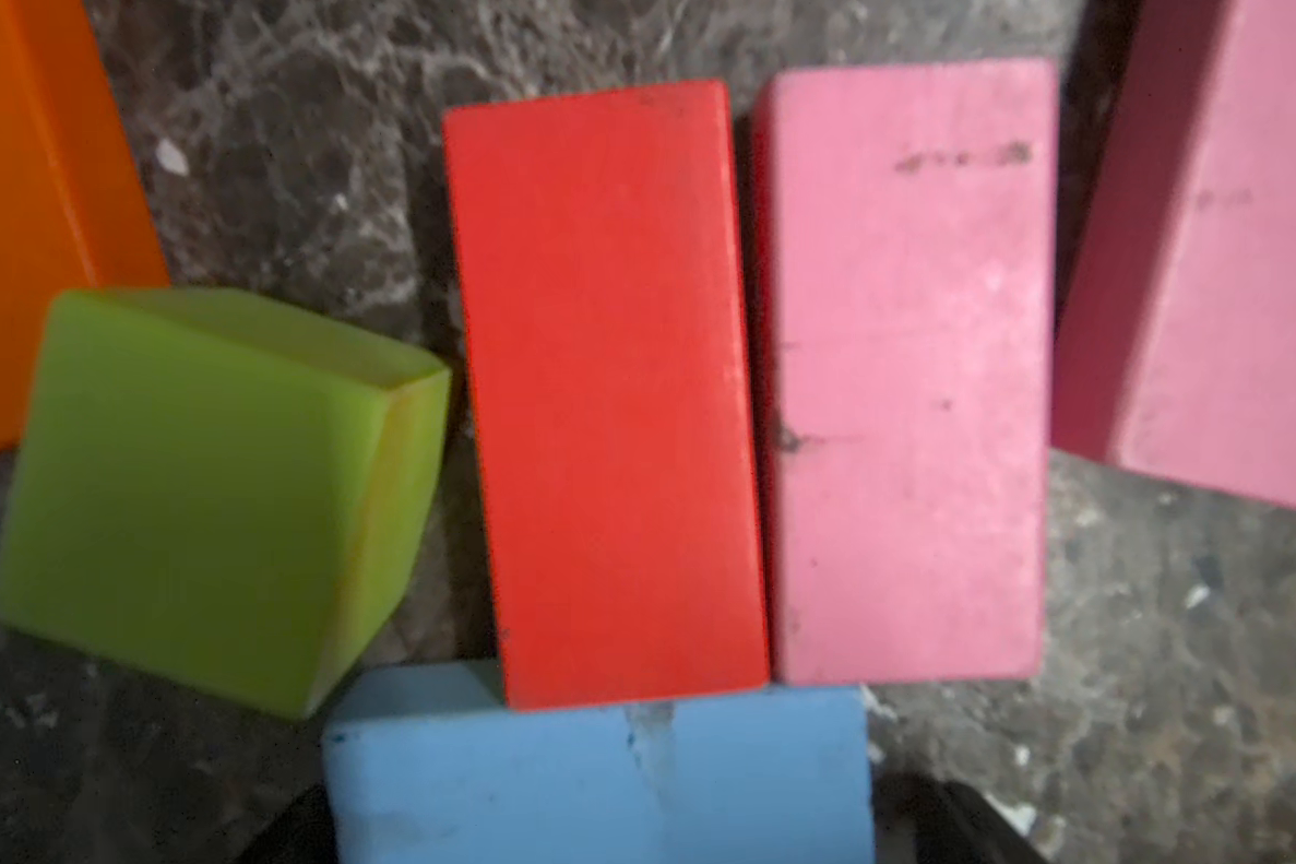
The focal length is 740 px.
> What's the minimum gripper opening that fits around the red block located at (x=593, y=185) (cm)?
2.8 centimeters
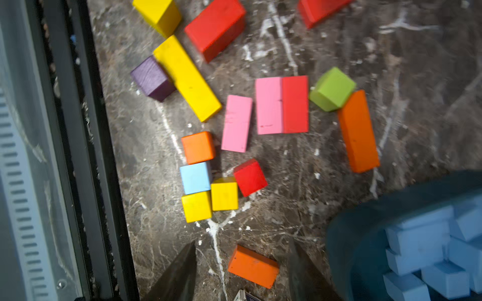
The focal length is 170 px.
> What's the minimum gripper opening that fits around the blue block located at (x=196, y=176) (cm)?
3.3 centimeters
